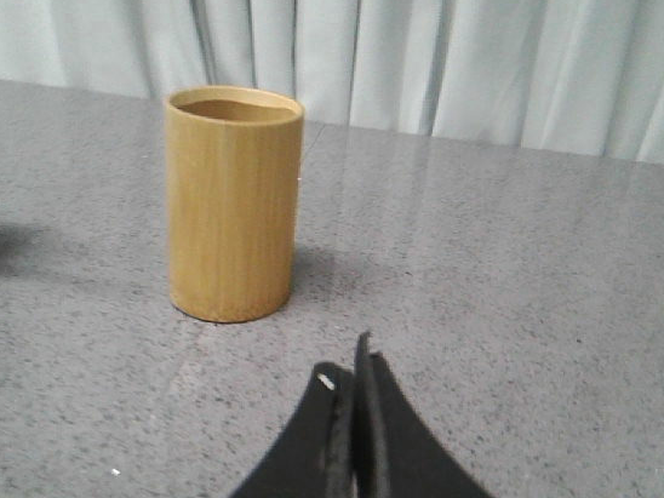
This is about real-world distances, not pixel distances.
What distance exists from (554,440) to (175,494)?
0.188 metres

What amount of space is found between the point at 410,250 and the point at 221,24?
16.49 inches

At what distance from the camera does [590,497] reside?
279 millimetres

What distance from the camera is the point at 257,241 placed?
356 mm

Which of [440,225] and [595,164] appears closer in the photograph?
[440,225]

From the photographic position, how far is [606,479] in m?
0.289

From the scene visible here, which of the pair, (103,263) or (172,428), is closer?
(172,428)

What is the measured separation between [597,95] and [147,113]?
547mm

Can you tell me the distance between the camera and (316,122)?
775 mm

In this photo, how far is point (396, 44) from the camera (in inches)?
28.44

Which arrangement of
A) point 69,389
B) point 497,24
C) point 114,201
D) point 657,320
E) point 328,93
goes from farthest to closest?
point 328,93 > point 497,24 > point 114,201 > point 657,320 > point 69,389

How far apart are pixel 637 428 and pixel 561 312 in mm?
111

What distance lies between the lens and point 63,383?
0.318 metres

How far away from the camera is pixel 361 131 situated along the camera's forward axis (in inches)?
29.94

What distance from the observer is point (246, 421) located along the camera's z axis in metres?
0.304

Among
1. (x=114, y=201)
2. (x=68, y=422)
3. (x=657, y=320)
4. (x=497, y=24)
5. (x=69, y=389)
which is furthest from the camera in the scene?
(x=497, y=24)

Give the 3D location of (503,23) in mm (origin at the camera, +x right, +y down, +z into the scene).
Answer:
(198, -261, 689)

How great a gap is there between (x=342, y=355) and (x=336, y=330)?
2.5 centimetres

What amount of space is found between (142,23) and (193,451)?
0.626 metres

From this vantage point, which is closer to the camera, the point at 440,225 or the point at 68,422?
the point at 68,422

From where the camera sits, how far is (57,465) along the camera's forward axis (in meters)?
0.272

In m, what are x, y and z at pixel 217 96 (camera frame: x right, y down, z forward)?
(-0.073, -0.097, 0.380)

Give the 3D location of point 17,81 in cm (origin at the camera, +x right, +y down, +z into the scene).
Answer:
(-42.6, -22.7, 81.9)
